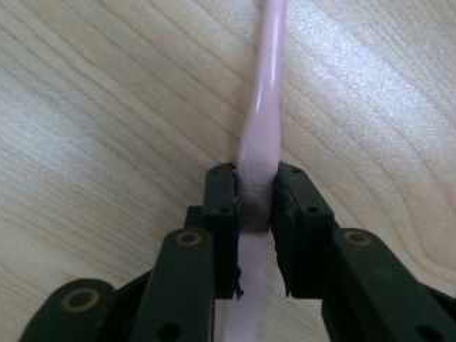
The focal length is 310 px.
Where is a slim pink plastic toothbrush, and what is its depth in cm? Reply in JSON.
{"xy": [261, 137], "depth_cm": 8.5}
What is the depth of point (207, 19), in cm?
9.4
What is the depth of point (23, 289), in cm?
12.6
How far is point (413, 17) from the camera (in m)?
0.092
